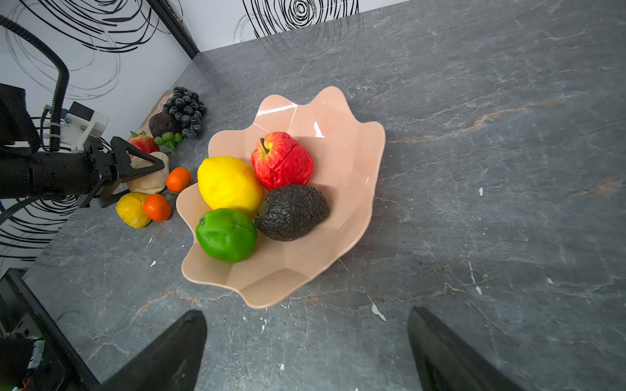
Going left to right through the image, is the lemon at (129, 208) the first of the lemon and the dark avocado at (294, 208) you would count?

Yes.

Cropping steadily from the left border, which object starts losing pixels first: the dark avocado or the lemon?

The lemon.

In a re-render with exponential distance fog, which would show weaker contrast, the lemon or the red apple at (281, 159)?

The lemon.

